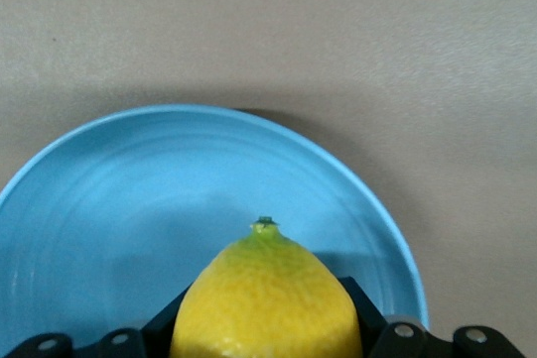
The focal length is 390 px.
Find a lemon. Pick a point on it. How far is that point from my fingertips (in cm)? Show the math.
Where the fingertips would meet: pixel (274, 289), depth ~ 16.4 cm
Lemon: pixel (265, 316), depth ~ 9.9 cm
Forward = object depth - fingertip depth = 9.9 - 16.4 = -6.5 cm
Right of the fingertips ~ 0.2 cm
Down from the fingertips ~ -1.6 cm
Straight-line distance = sqrt(forward**2 + right**2 + down**2) = sqrt((-6.5)**2 + 0.2**2 + (-1.6)**2) = 6.7 cm
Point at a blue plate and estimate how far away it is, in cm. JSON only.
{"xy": [106, 224], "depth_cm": 17.7}
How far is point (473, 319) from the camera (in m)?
0.184
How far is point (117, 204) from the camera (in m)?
0.175
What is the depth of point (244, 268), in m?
0.112
